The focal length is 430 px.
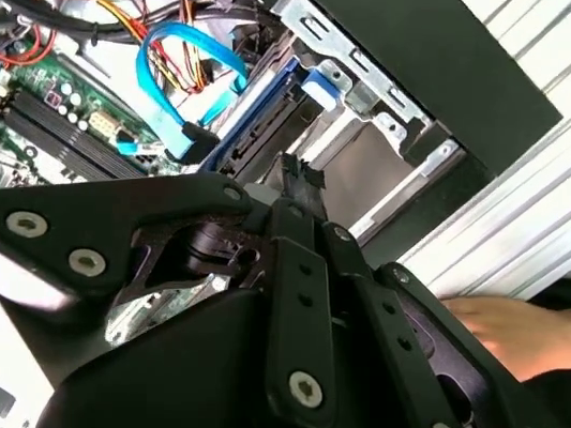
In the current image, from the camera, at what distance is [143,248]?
94 millimetres

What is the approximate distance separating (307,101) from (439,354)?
127mm

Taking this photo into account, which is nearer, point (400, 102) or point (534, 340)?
point (400, 102)

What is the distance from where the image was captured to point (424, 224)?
204 mm

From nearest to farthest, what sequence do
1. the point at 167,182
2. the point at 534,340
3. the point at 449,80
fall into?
the point at 167,182 < the point at 449,80 < the point at 534,340

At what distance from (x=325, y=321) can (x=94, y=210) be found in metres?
0.049

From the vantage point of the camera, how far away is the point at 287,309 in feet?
0.257

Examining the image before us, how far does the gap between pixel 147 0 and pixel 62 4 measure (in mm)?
65

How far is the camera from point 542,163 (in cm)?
38.0

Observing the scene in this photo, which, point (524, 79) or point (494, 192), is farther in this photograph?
point (494, 192)

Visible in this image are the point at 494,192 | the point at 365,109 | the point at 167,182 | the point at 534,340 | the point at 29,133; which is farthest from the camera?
the point at 534,340

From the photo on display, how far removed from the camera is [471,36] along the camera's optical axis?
6.52 inches

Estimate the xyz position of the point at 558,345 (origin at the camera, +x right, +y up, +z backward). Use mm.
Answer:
(275, -132, -438)

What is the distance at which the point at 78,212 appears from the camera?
77mm

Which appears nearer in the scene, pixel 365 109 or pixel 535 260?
pixel 365 109

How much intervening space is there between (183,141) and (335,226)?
0.186 feet

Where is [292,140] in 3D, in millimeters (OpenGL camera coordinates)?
(3, 35, -205)

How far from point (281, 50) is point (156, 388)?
0.699ft

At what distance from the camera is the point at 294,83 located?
192mm

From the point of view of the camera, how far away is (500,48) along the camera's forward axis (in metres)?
0.168

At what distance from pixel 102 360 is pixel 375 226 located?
0.165m

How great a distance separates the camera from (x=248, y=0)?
0.249 m

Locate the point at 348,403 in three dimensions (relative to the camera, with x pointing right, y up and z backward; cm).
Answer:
(1.1, -3.3, -7.5)
